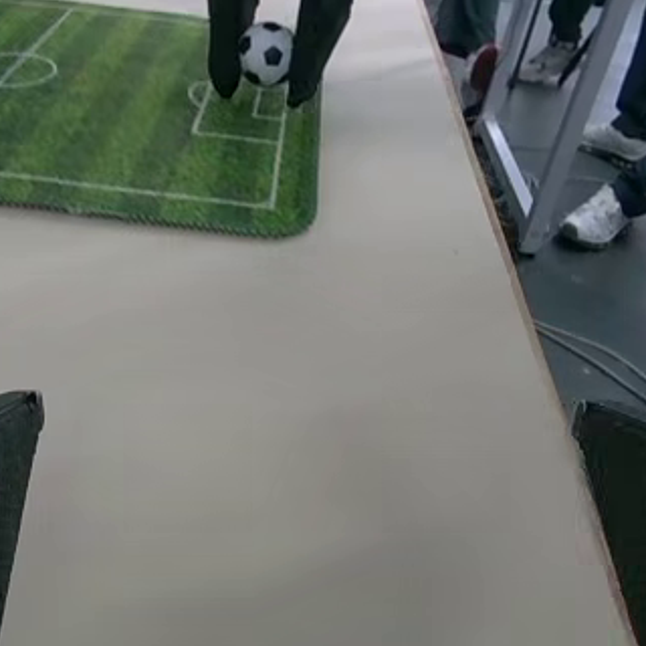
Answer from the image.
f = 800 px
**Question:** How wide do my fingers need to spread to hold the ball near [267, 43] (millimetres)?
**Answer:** 19 millimetres

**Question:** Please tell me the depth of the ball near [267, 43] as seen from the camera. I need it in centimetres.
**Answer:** Estimated at 28.1 centimetres.

